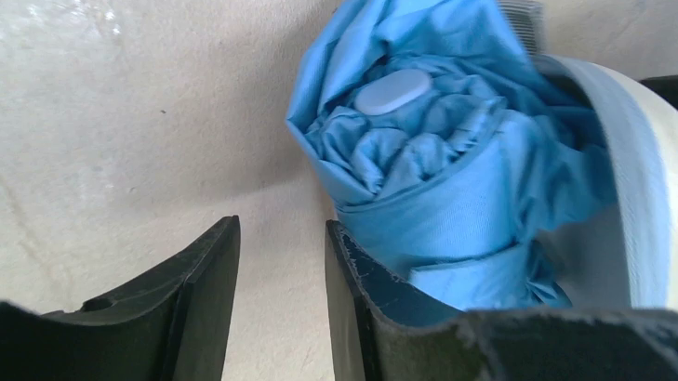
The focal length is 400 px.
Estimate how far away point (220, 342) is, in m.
0.111
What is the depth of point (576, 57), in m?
0.181
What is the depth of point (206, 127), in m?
0.160
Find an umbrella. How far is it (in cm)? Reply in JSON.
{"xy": [459, 171], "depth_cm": 10.8}
